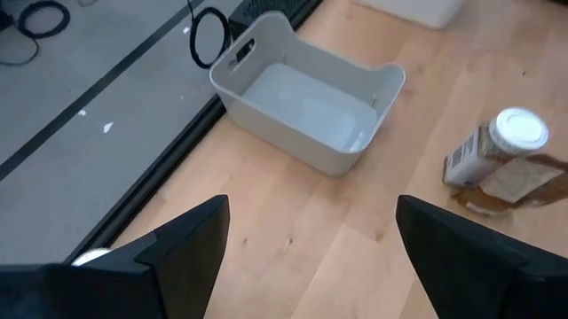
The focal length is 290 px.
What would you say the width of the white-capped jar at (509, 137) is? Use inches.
1.7 in wide.
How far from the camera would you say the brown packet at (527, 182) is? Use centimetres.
Roughly 26.4 cm from the viewpoint.
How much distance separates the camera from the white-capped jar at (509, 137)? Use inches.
Somewhere near 10.0 in.
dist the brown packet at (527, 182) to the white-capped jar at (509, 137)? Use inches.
1.9 in
